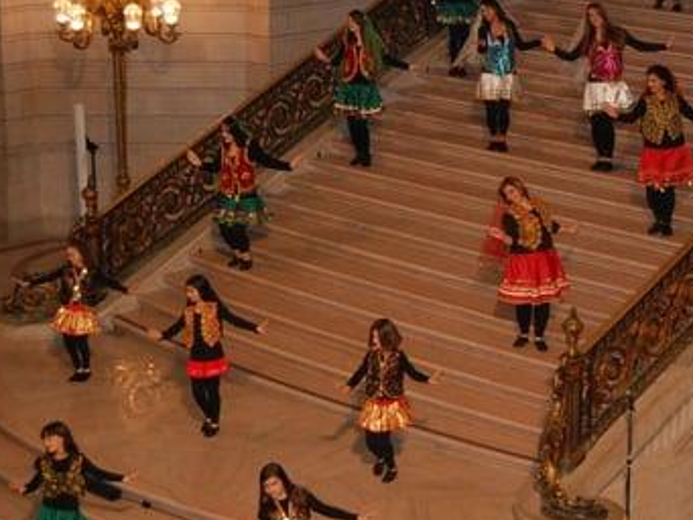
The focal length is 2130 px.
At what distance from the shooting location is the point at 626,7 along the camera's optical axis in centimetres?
1901

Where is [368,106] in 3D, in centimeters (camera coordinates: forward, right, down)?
(1782, 19, -129)

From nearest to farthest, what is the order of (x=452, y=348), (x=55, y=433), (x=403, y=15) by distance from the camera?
(x=55, y=433), (x=452, y=348), (x=403, y=15)

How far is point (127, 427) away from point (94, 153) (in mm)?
5426

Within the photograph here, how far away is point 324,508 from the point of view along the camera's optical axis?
12713mm

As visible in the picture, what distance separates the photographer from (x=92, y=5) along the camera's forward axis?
61.6 feet

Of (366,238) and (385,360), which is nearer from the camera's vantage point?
(385,360)

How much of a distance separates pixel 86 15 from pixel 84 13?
0.19 ft

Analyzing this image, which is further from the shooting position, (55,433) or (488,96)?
(488,96)

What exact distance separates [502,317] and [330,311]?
58.4 inches

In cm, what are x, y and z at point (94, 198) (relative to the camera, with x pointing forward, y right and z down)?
(1724, -204, -50)

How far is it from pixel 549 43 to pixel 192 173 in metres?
3.22

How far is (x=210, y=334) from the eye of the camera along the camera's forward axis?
1473cm

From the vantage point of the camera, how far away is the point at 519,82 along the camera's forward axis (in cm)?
1847

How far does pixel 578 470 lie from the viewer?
45.6ft

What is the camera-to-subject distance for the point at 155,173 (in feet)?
57.7

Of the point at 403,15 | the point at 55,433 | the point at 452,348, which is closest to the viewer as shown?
the point at 55,433

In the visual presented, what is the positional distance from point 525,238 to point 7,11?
27.8ft

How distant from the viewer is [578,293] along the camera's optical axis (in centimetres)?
1582

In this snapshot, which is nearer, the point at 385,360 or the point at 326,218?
the point at 385,360

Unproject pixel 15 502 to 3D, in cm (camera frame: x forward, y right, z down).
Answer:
(1461, -226, 166)

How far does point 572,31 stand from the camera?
62.0ft

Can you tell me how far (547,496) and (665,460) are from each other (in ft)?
4.43
